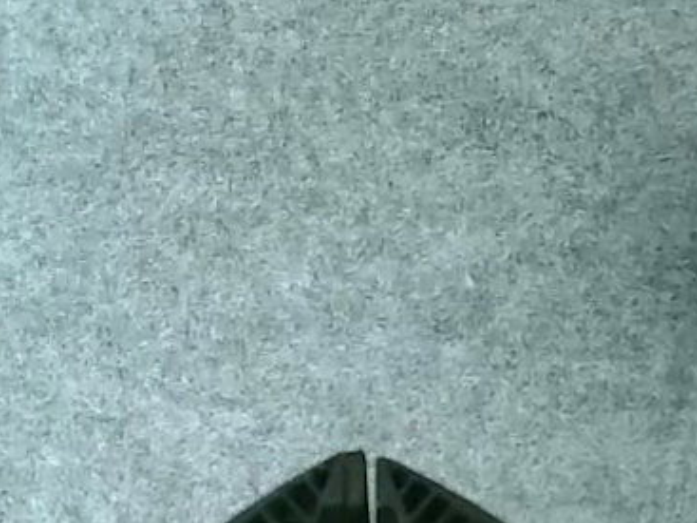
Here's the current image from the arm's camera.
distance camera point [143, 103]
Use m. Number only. 0.264
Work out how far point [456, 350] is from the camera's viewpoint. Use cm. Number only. 23.3
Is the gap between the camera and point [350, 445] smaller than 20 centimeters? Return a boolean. False
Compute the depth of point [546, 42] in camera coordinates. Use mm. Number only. 229
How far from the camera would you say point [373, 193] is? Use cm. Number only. 24.2
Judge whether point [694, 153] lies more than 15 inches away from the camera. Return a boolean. False
